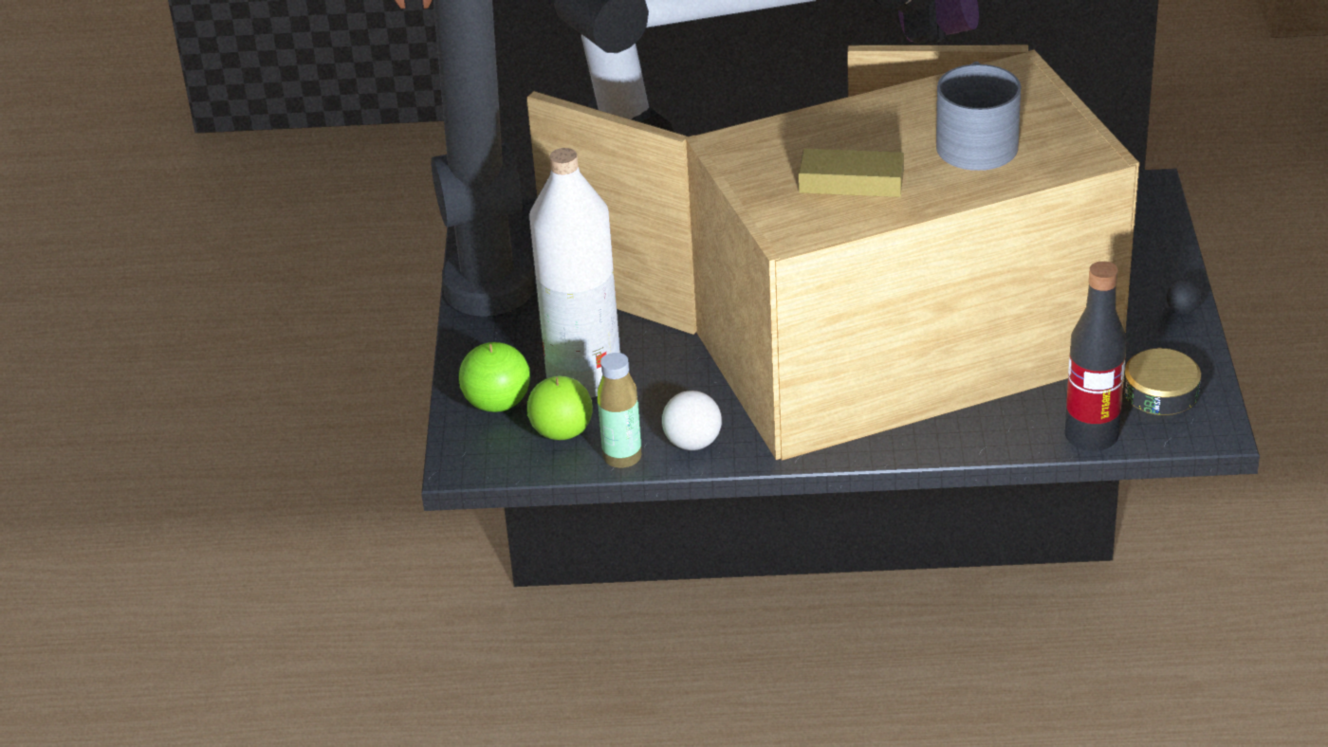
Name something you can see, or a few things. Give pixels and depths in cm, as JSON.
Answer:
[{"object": "ball", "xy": [691, 420], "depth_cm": 282.8}, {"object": "can", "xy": [1161, 381], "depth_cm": 286.8}]

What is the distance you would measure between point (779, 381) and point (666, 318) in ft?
0.972

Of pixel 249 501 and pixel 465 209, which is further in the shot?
pixel 249 501

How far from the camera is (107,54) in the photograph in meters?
5.370

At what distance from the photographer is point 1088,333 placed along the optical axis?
9.009 feet

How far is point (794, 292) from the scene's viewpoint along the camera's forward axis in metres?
2.710

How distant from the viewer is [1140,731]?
12.314 feet

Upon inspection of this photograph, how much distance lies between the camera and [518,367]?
2.907 m

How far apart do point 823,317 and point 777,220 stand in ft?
0.381

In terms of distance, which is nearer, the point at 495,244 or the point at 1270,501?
the point at 495,244

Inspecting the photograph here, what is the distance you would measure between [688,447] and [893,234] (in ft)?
1.134

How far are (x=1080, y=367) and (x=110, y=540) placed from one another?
6.534 ft

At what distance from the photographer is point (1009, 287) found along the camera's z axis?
281.8 cm

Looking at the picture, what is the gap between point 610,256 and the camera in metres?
2.866

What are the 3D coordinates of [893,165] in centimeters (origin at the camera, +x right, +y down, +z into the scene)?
(24.8, -22.5, 275.5)

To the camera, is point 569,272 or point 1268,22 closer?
point 569,272

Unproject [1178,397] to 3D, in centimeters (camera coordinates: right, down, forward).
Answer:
(57.7, 2.7, 285.7)

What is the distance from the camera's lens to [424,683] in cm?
390.6
